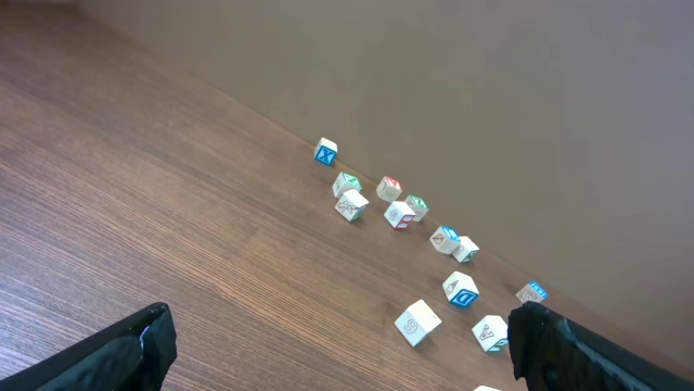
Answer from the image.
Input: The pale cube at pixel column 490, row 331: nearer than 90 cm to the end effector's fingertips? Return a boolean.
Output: true
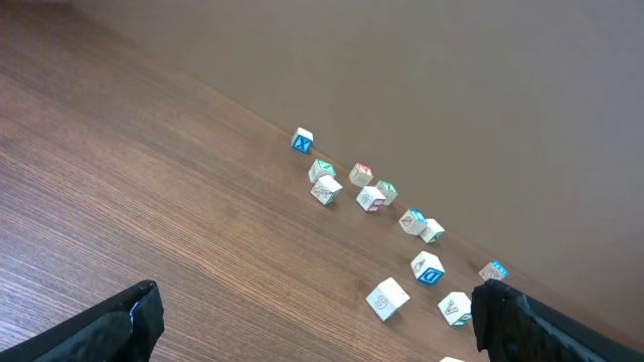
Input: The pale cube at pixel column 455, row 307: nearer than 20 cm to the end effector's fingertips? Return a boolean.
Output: false
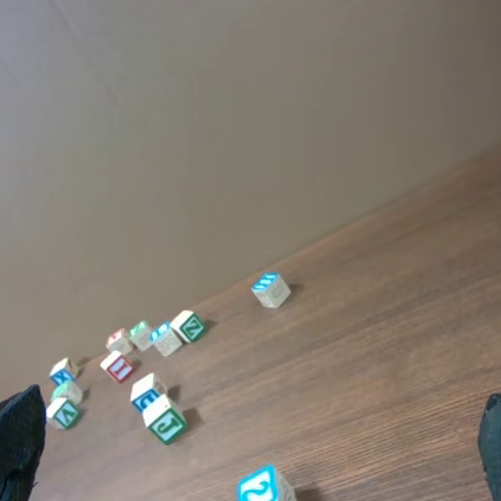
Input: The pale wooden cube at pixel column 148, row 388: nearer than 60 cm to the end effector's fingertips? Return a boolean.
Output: true
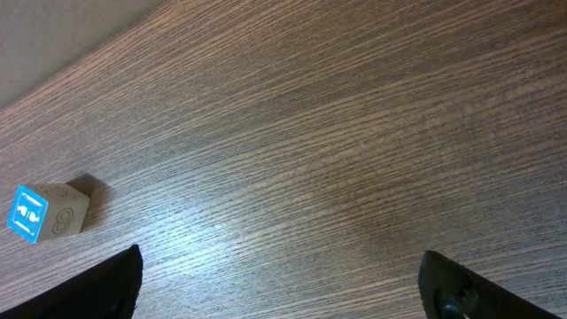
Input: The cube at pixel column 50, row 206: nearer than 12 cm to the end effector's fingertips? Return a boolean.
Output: false
